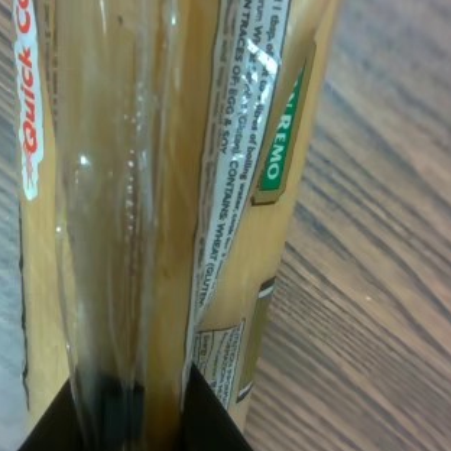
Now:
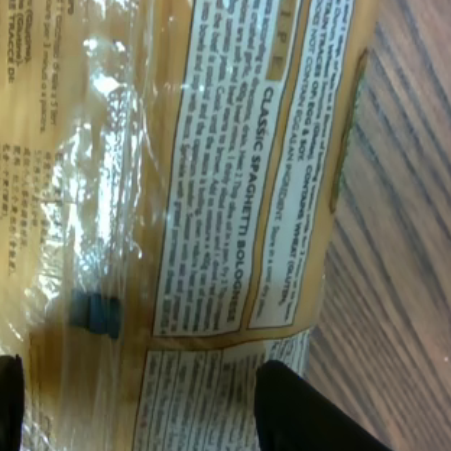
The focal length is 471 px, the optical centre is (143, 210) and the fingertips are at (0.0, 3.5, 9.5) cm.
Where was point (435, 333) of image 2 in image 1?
[350, 279]
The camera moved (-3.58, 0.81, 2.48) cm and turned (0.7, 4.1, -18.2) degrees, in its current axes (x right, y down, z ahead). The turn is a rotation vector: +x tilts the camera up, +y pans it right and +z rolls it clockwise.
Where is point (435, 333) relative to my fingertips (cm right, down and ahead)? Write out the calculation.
Match in image 1: (350, 279)
Lens distortion: small
With the camera's turn undone = (350, 279) rotated by (-0.7, -4.1, 18.2) degrees = (280, 338)
Disparity in x = 280 - 435 = -155 px
Pixels from centre = 280 - 143 = 137 px
Depth = (focal length * move right - pixels from centre * move ahead) / disparity = (471 * (-3.58) - 137 * 2.48) / (-155) = (-1686.18 - 339.76) / (-155) = -2025.94 / (-155) = 13.1 cm
Right of the camera = (x - centre x) * depth / focal length = (435 - 143) * 13.1 / 471 = 8.1 cm
Down from the camera = (y - centre y) * depth / focal length = (333 - 210) * 13.1 / 471 = 3.4 cm
Offset = (right, down, depth) - fingertips = (8.1, 3.4, 13.1) - (0.0, 3.5, 9.5) = (8.1, -0.1, 3.6) cm
Would the fingertips close on that exact spot? no
